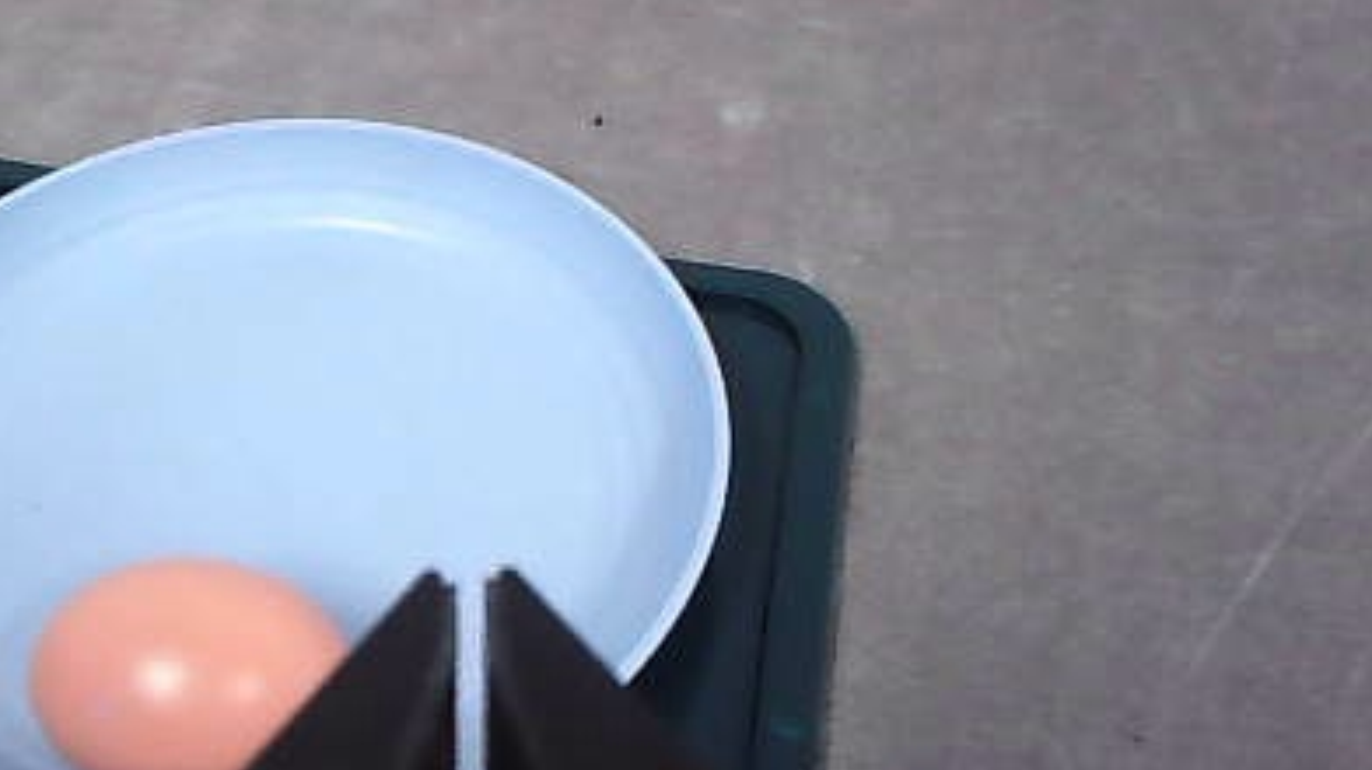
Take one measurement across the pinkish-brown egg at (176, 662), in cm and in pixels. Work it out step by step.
Actual size ≈ 4.6 cm
Opposite edges: (73, 766), (264, 575)
Size in the image = √((264 - 73)² + (766 - 575)²) = 270 px
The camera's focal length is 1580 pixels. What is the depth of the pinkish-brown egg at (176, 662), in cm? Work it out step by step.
Depth = focal length · actual size / size in the image = 1580 · 4.6 / 270 = 26.9 cm
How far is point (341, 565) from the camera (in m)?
0.34
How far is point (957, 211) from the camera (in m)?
0.42
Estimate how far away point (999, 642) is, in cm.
32.8
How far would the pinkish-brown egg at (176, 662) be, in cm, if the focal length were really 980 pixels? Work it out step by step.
Depth = focal length · actual size / size in the image = 980 · 4.6 / 270 = 16.7 cm
